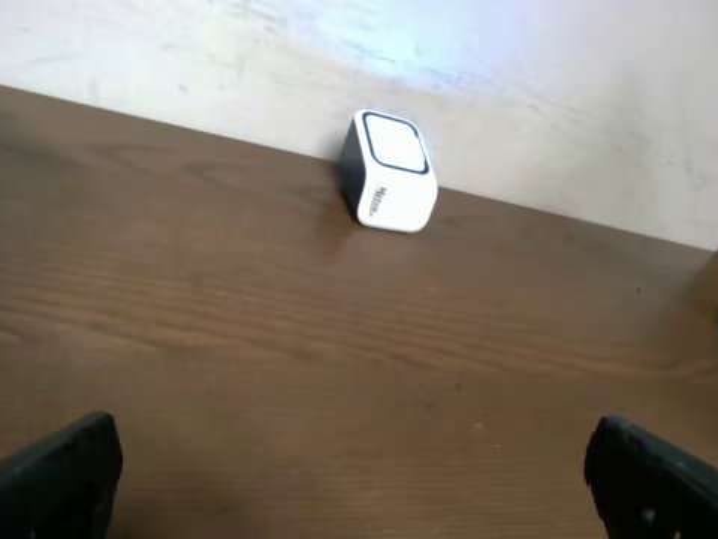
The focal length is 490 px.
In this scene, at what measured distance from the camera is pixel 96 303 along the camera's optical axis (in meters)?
0.30

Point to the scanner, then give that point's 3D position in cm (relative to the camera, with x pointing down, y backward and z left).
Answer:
(389, 171), at (-9.8, -48.8, -3.1)

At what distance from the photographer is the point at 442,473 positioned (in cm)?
30.0

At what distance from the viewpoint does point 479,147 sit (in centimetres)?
65.7

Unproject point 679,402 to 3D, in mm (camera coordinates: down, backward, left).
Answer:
(128, -470, -310)

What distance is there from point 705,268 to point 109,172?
3.071 ft

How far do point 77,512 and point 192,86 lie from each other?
1.683ft

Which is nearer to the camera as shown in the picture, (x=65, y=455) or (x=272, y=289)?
(x=65, y=455)

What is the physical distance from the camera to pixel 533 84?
62.0 centimetres

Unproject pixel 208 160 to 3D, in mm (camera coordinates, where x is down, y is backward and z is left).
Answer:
(-112, -500, 156)

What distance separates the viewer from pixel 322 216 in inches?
19.61

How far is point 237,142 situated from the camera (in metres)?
0.56

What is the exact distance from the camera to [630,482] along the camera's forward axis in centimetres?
8.2

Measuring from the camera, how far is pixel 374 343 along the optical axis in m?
0.37

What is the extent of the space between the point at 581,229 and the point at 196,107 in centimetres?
58.3

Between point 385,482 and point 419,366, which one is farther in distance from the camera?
point 419,366

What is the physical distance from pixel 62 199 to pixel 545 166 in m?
0.61

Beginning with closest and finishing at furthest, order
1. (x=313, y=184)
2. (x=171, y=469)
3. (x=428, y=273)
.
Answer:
(x=171, y=469)
(x=428, y=273)
(x=313, y=184)
